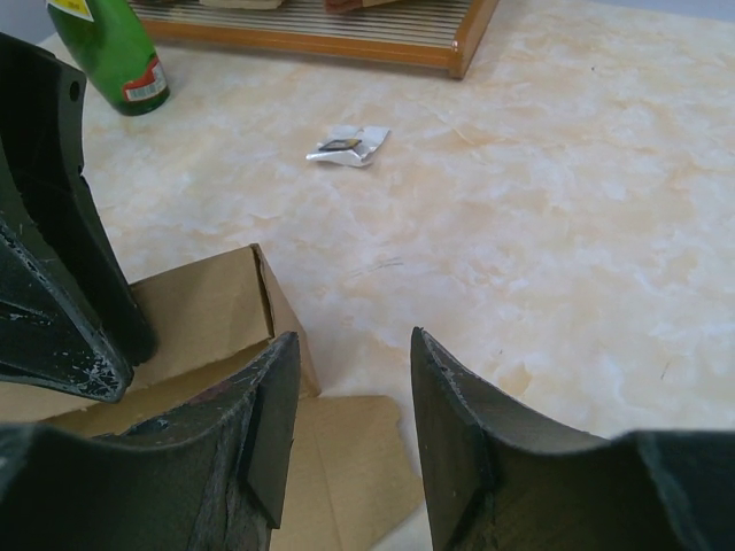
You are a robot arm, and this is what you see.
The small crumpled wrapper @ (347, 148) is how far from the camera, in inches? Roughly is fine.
14 inches
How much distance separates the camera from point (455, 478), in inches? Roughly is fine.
3 inches
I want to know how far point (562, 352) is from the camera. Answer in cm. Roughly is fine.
26 centimeters
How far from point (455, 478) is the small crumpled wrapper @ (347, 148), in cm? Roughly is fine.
31 centimeters
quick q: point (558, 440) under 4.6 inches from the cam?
yes
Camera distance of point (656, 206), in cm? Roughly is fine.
31 centimeters
